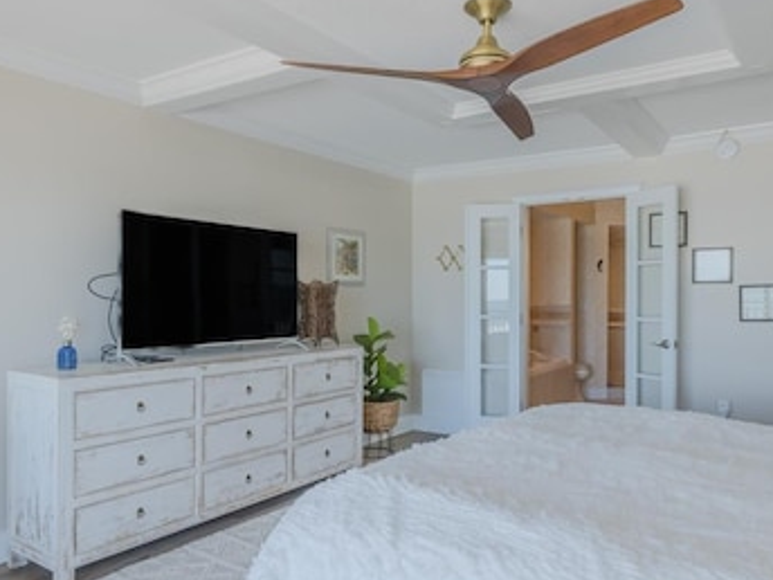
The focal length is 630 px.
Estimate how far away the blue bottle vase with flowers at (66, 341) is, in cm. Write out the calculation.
Edge pixels: (67, 317), (66, 371)
True size ≈ 25.8 cm
Size in the image = √((67 - 66)² + (371 - 317)²) = 54 px
Depth = focal length · true size / size in the image = 630 · 25.8 / 54 = 301.0 cm
